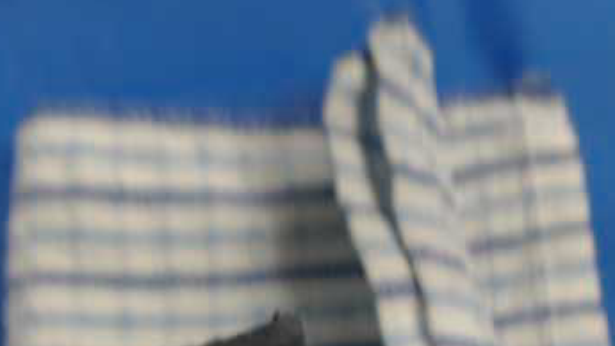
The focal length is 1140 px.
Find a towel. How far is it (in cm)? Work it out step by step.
Position in the image: (163, 257)
Opposite edges: (5, 330), (591, 232)
Size in the image = √((591 - 5)² + (330 - 232)²) = 594 px
Real size ≈ 18.0 cm
Distance = focal length · real size / size in the image = 1140 · 18.0 / 594 = 34.5 cm
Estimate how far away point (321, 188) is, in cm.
36.7
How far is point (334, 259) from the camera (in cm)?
35.5
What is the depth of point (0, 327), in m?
0.35
